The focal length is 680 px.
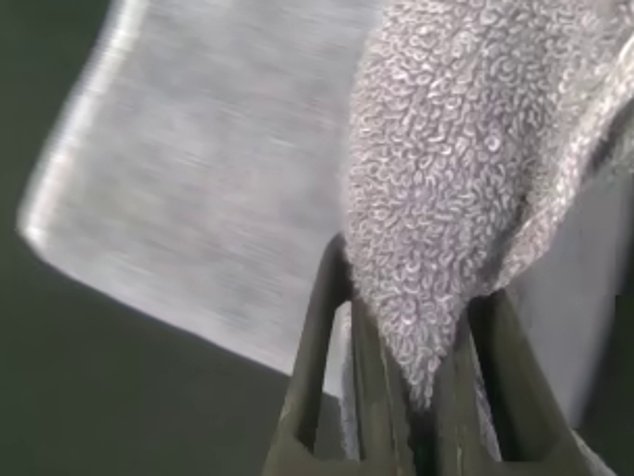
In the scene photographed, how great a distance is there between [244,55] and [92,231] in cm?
8.1

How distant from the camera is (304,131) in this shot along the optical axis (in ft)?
0.743

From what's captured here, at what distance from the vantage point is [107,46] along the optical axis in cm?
23.7

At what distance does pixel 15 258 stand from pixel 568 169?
204 millimetres

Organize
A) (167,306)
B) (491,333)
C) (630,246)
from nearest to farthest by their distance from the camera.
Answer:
(491,333), (630,246), (167,306)

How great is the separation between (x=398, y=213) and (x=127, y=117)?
0.144m

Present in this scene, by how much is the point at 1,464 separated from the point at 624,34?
25.5cm

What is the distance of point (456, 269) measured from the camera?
0.118 m

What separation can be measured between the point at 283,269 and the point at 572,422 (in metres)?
0.111

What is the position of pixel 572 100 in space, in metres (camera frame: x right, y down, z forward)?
(0.046, -0.024, 0.120)

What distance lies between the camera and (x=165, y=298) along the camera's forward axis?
23.9cm

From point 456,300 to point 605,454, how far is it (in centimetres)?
14.2

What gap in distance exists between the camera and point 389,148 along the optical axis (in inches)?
4.92

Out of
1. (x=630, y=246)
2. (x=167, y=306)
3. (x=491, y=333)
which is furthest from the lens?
(x=167, y=306)

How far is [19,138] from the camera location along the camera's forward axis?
0.815 feet

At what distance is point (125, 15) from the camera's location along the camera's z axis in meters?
0.235

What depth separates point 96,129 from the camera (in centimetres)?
23.9

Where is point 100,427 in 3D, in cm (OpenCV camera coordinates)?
(-8.0, 7.0, 25.0)

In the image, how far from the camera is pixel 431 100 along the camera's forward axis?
0.399 feet

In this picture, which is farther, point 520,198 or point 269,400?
point 269,400

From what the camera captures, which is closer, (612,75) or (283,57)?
(612,75)

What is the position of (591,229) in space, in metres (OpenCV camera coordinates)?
(0.089, -0.003, 0.216)

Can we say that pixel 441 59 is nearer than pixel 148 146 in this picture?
Yes
